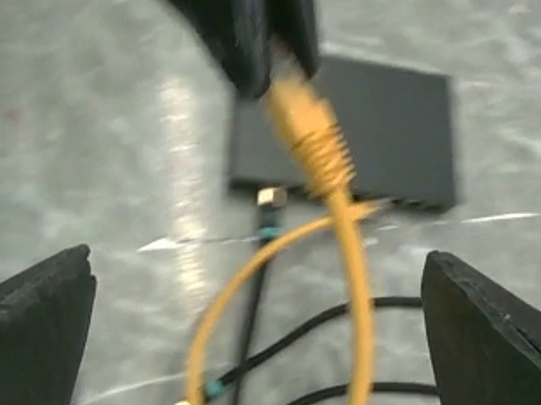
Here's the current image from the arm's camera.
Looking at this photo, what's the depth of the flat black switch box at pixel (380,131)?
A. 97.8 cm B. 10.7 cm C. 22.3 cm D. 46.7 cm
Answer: D
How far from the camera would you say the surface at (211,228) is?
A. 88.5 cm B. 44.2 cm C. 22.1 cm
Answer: B
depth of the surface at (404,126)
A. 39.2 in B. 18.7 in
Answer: B
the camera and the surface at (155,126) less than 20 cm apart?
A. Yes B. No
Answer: B
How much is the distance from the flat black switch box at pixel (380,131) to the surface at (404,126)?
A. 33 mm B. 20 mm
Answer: B
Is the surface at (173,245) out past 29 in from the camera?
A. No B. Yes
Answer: A
